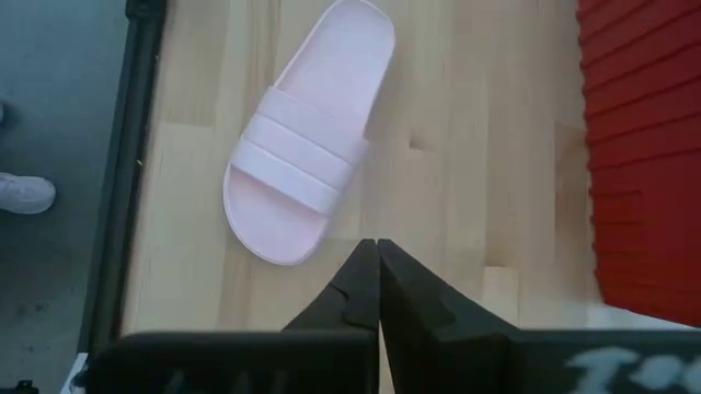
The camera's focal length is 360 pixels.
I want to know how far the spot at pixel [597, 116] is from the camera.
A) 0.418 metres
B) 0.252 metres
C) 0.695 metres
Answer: A)
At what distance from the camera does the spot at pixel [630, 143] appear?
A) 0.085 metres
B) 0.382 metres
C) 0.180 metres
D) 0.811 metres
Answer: B)
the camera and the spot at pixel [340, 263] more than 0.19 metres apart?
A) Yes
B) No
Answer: A)
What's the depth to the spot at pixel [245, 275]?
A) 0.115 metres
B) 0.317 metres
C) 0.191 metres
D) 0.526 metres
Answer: B)
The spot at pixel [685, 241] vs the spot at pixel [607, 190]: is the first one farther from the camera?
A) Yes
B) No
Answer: B)
